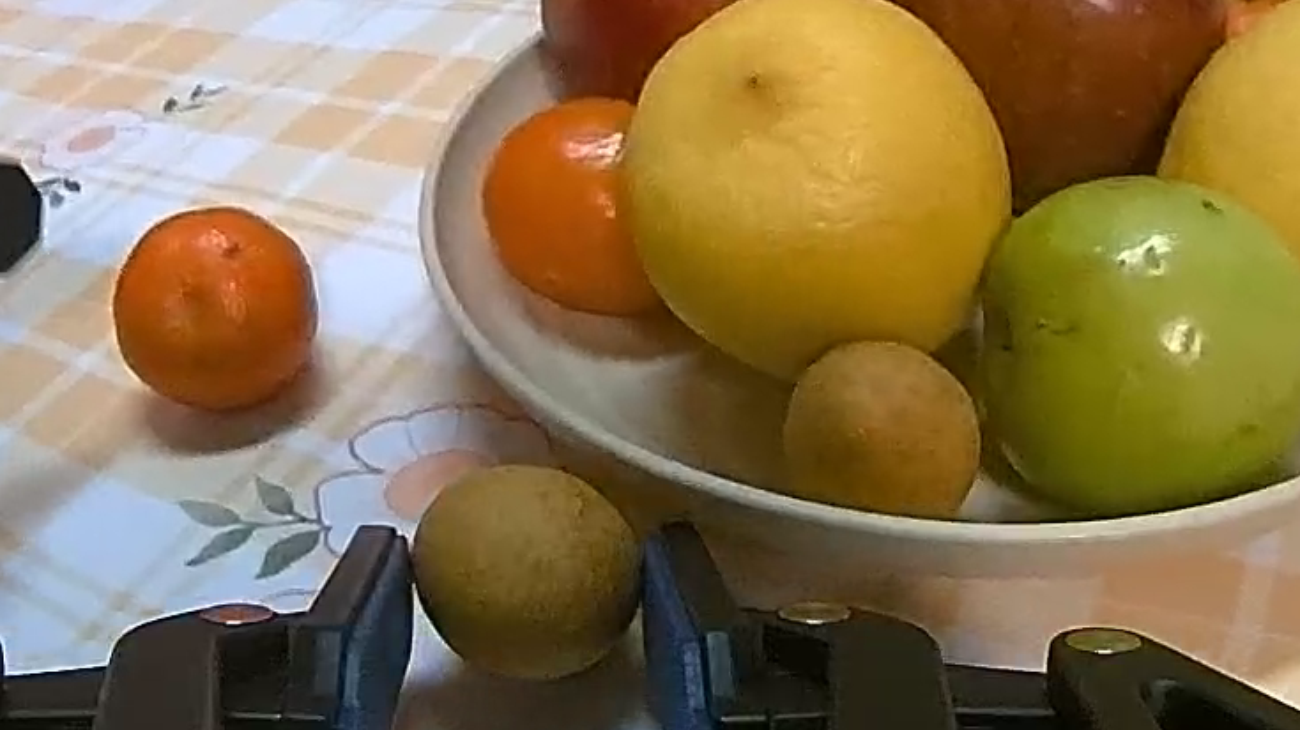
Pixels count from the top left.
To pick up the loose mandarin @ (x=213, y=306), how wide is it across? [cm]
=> 3.6 cm
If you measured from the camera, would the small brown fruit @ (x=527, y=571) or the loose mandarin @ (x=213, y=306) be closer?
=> The small brown fruit
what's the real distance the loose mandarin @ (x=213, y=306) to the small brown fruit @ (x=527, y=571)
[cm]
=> 10.3 cm
